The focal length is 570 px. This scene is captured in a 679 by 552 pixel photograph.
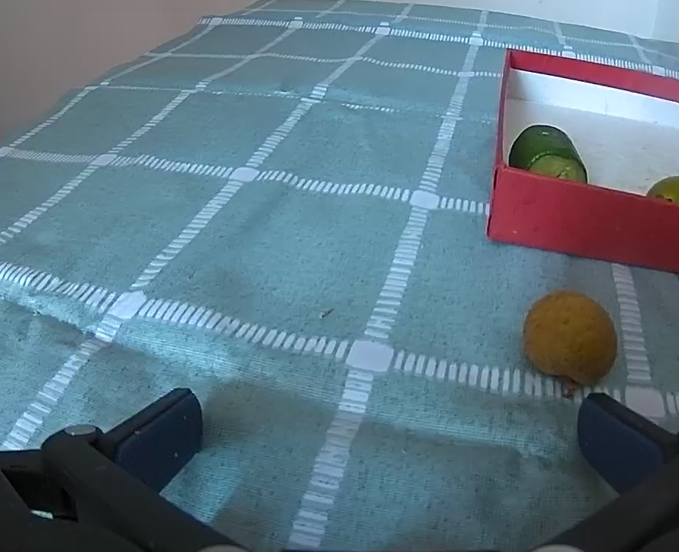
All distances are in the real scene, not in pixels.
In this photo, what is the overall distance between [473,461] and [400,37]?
0.446m

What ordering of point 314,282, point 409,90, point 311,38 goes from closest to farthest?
point 314,282, point 409,90, point 311,38

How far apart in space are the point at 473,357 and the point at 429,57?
343 millimetres

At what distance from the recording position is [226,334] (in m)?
0.183

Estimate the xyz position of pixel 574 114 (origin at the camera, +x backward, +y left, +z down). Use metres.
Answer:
(-0.333, -0.149, -0.104)

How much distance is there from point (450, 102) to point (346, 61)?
11.3 cm

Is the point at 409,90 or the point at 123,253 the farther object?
the point at 409,90

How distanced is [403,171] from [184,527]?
0.228 m

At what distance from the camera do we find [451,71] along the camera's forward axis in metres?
0.411

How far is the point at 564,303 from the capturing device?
158 millimetres

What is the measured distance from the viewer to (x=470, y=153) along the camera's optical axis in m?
0.294

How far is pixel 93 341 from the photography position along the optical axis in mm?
179

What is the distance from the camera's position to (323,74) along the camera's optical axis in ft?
1.297

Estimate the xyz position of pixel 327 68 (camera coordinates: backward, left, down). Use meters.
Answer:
(-0.410, 0.011, -0.156)

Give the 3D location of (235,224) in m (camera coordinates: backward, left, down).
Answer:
(-0.236, 0.044, -0.021)

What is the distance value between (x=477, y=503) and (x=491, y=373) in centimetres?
4.8

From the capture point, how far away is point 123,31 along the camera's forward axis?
32.01 inches

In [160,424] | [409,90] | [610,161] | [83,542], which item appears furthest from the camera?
[409,90]

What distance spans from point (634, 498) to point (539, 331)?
0.090 meters

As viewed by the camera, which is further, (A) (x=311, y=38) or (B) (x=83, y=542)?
(A) (x=311, y=38)

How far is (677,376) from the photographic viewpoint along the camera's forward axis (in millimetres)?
163

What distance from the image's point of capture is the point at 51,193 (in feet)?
0.866
